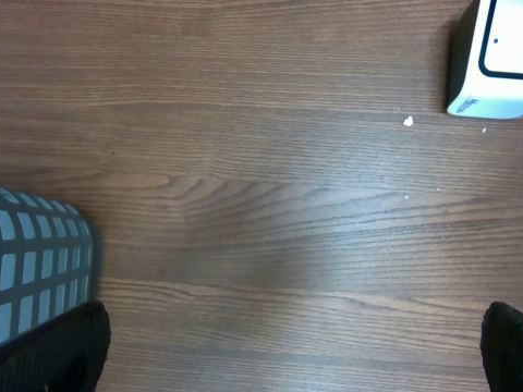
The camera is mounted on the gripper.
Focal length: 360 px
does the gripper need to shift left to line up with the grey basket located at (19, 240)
yes

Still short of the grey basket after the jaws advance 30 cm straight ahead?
no

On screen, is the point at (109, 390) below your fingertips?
yes

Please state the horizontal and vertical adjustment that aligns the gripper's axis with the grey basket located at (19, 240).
19.9 cm left and 6.9 cm down

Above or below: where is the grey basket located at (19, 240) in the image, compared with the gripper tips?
above

